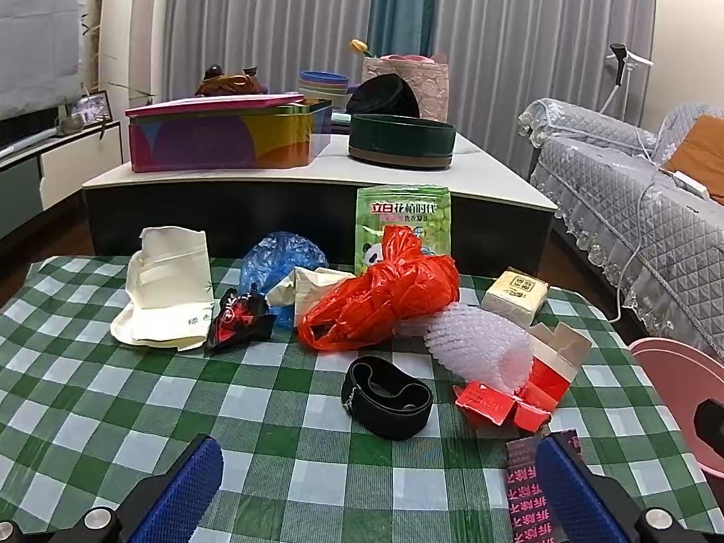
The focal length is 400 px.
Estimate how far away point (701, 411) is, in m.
0.129
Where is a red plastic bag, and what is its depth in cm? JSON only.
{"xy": [410, 285], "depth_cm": 29.6}
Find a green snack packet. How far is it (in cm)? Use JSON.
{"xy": [417, 207], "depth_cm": 38.9}
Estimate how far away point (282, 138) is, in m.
0.398
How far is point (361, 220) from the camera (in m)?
0.390
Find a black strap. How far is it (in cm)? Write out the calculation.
Location: (392, 403)
Opposite edges: (346, 375), (424, 424)
Span in pixels = √((424 − 346)² + (424 − 375)²) = 92 px
Real span ≈ 6.1 cm
Depth = focal length × real span ÷ span in pixels = 400 × 6.1 ÷ 92 = 26.5 cm
